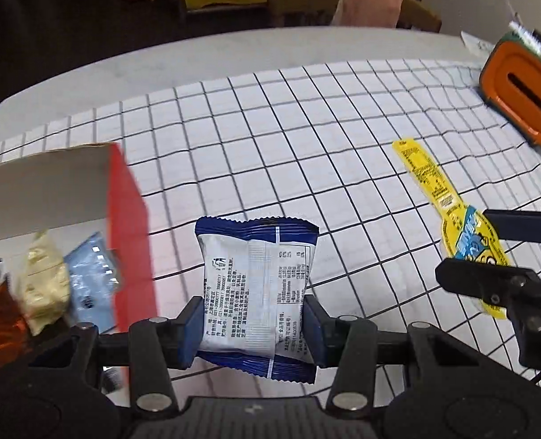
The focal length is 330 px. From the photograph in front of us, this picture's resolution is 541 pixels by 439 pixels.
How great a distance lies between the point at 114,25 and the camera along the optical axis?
170.7 cm

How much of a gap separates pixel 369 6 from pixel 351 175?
0.533m

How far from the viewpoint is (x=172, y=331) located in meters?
0.107

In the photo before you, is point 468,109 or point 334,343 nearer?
point 334,343

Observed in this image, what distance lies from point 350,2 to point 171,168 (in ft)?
1.964

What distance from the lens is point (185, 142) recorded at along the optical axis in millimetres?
366

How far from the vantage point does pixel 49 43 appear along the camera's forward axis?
1.632 m

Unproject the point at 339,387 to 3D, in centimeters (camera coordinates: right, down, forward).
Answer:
(1.5, 3.6, 6.5)

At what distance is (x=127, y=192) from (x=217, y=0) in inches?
71.05

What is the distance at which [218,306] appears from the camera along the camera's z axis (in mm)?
156

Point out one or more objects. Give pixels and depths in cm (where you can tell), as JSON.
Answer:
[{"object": "red box", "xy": [131, 213]}, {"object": "blue-and-white packet", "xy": [256, 293], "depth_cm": 15.9}]

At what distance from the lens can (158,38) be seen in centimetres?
161.5

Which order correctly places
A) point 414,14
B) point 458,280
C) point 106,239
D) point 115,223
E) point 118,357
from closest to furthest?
point 118,357, point 458,280, point 115,223, point 106,239, point 414,14

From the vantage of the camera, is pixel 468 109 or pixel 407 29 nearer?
pixel 468 109

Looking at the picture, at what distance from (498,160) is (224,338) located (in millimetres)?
469

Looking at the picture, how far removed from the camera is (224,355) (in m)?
0.150

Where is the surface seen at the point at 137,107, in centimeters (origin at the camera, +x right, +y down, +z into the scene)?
(-16.9, -14.5, 38.9)

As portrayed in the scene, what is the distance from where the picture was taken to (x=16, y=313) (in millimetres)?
208
